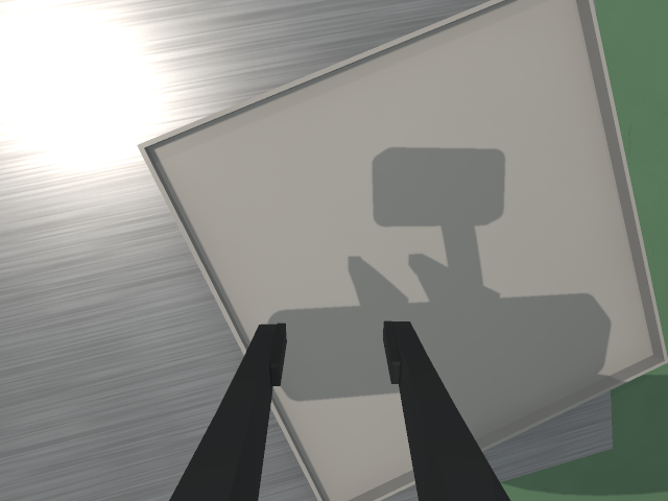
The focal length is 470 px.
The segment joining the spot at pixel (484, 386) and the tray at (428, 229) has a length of 9.6 cm.
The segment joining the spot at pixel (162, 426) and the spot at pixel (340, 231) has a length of 13.2 cm.
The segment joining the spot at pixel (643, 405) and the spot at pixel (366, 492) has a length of 17.6 cm.
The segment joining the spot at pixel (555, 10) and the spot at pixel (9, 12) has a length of 23.3 cm.
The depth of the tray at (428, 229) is 23.0 cm.
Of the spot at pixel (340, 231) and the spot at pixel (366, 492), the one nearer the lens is the spot at pixel (340, 231).
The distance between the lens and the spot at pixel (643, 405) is 28.5 cm.
